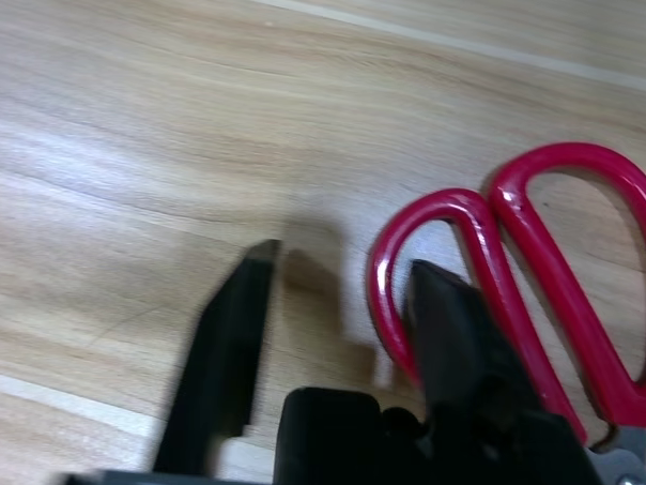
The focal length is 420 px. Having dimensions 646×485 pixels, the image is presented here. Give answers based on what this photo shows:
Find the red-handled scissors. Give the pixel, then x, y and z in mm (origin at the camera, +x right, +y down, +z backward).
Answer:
(563, 288), at (65, 12, -114)

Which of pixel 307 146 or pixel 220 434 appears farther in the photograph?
pixel 307 146

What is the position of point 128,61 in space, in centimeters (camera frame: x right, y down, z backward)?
(-6.0, -5.6, -13.0)

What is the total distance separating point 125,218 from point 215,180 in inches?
1.17

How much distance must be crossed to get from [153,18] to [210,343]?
0.352ft

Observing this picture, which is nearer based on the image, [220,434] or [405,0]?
[220,434]

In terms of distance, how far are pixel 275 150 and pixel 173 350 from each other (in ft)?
0.216

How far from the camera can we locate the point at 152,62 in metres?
0.130

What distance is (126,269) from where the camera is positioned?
0.411 feet

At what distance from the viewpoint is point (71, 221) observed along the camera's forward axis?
128mm

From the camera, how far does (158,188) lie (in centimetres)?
12.7

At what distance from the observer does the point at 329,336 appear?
4.76 inches

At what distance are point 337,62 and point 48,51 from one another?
0.091 metres

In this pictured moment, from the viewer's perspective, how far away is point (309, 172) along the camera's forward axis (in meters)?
0.124

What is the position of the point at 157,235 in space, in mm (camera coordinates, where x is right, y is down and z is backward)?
(-49, -2, -126)

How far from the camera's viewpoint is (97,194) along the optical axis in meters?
0.128

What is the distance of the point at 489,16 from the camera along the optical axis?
12.4 cm
